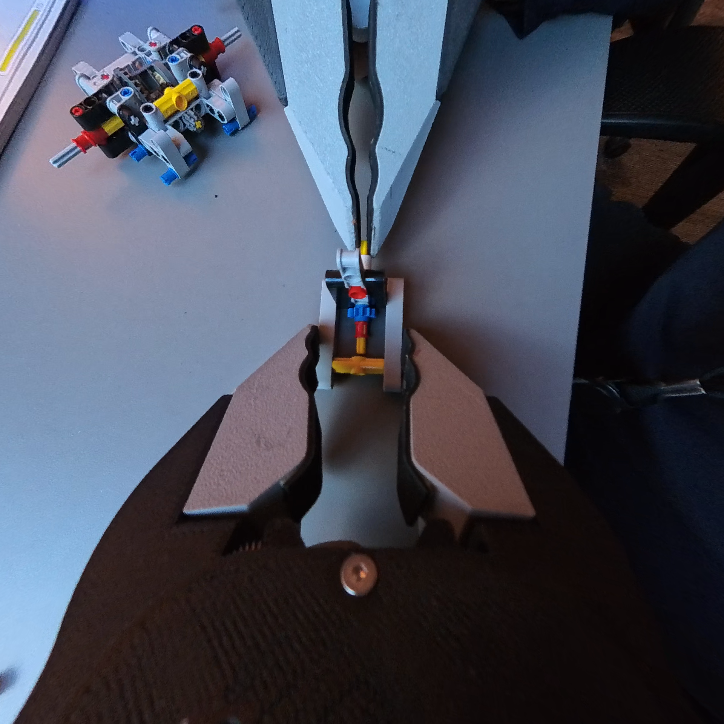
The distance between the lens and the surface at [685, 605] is 16.2 centimeters.
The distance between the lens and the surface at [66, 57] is 19.8 centimeters.
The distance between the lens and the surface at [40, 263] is 16.4 centimeters.
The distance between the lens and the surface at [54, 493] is 13.8 centimeters.
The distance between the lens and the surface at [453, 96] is 18.9 centimeters.
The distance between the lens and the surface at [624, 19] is 20.9 centimeters.
